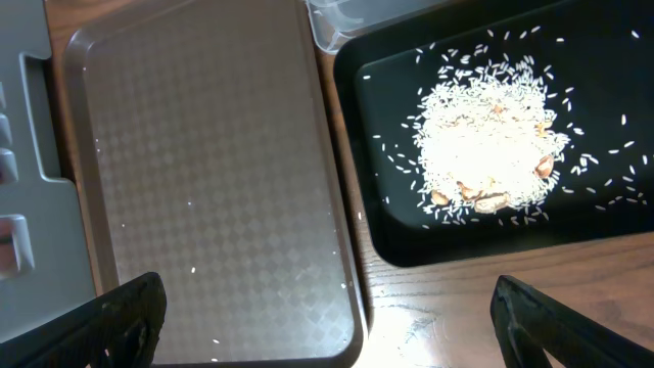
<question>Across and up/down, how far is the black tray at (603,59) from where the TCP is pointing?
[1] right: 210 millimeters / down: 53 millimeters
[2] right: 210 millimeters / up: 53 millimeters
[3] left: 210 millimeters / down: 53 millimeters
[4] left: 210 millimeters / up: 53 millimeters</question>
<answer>2</answer>
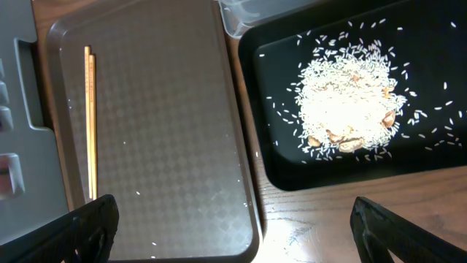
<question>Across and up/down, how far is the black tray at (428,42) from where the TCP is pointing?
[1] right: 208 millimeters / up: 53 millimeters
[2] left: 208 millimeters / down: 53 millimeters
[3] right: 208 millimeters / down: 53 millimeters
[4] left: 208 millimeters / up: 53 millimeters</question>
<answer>1</answer>
